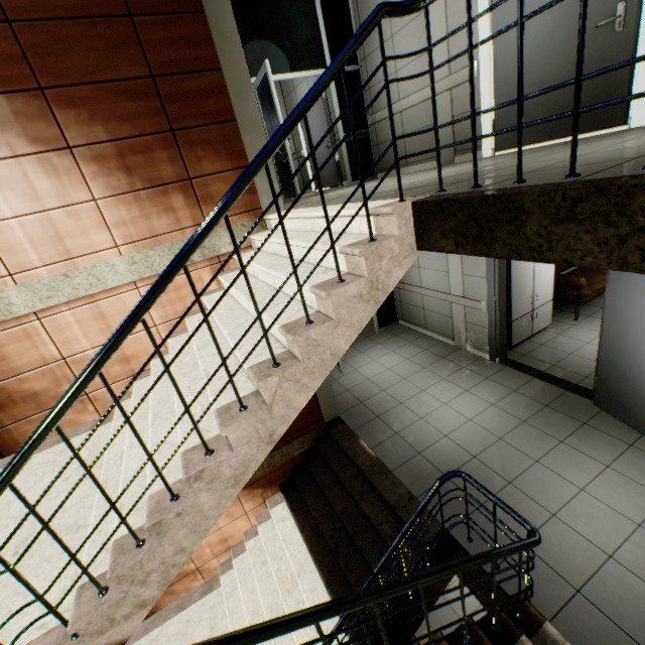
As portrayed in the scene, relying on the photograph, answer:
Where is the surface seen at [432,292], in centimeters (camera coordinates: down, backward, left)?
(-62, -675, -231)

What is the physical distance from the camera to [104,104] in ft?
10.6

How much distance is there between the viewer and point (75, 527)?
2533 mm

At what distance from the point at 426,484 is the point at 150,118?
5.32 metres

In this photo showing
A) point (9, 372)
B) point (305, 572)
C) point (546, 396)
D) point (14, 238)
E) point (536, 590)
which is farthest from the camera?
point (546, 396)

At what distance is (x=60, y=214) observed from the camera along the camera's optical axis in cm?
332

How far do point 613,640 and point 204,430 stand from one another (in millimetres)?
3569

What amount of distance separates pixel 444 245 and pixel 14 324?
4.25 metres

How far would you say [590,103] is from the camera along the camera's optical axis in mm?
3467

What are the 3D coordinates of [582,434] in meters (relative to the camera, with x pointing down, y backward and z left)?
(1.47, -4.22, -3.40)

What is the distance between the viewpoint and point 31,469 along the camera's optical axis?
336cm

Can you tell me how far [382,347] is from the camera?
7.45m

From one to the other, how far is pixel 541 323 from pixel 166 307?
671 centimetres

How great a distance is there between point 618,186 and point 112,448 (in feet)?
12.9

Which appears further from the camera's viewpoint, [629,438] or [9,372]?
[629,438]

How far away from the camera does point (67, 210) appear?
3.33 m

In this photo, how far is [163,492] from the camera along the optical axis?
1949 millimetres

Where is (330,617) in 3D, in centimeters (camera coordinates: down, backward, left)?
(135, -148, -3)

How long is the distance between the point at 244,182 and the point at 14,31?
327 cm

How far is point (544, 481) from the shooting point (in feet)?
12.4

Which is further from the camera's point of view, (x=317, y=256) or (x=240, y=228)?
(x=240, y=228)

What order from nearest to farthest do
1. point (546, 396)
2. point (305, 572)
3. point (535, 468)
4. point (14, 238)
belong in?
1. point (14, 238)
2. point (535, 468)
3. point (305, 572)
4. point (546, 396)

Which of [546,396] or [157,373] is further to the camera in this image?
[546,396]
